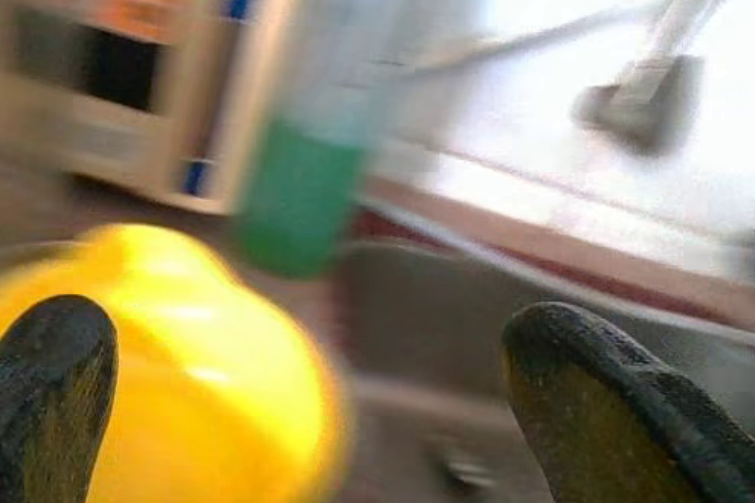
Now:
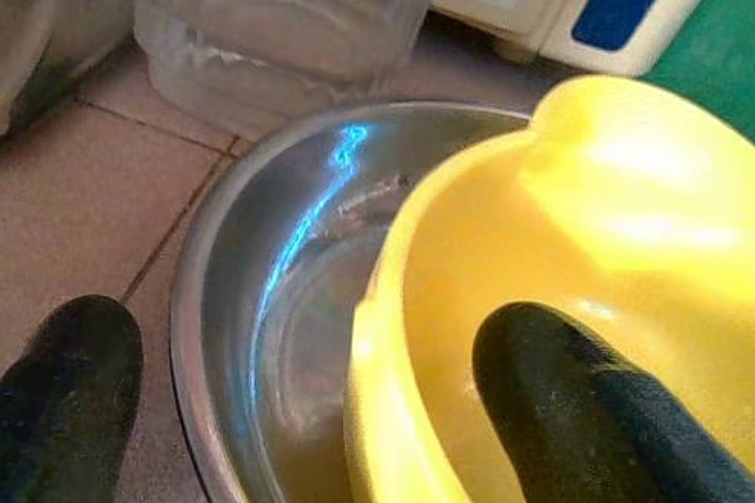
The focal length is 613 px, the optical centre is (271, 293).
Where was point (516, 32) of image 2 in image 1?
[137, 188]
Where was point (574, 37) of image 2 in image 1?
[178, 190]
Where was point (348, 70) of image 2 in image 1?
[10, 220]
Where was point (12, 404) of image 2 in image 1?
on the gripper
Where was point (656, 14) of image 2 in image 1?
[222, 176]
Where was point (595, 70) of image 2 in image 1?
[198, 210]
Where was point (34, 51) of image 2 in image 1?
out of view
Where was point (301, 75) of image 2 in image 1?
out of view
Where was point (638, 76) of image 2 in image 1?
[225, 213]
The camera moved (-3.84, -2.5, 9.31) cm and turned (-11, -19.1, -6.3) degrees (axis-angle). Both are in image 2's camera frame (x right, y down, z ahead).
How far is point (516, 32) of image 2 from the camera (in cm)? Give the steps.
Same point in image 1: (137, 188)
Lens distortion: small
Corrected for the turn = (137, 188) rotated by (11, 19.1, 6.3) degrees = (362, 59)
Disparity in x = 362 - 516 = -154 px
Pixels from centre = 362 - 271 = 91 px
Depth = (focal length * move right - pixels from centre * move ahead) / disparity = (613 * (-3.84) - 91 * 9.31) / (-154) = (-2353.92 - 847.21) / (-154) = -3201.13 / (-154) = 20.8 cm
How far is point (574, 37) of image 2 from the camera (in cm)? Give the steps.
Same point in image 1: (178, 190)
Lens distortion: small
Corrected for the turn = (178, 190) rotated by (11, 19.1, 6.3) degrees = (405, 62)
Disparity in x = 405 - 574 = -169 px
Pixels from centre = 405 - 271 = 134 px
Depth = (focal length * move right - pixels from centre * move ahead) / disparity = (613 * (-3.84) - 134 * 9.31) / (-169) = (-2353.92 - 1247.54) / (-169) = -3601.46 / (-169) = 21.3 cm
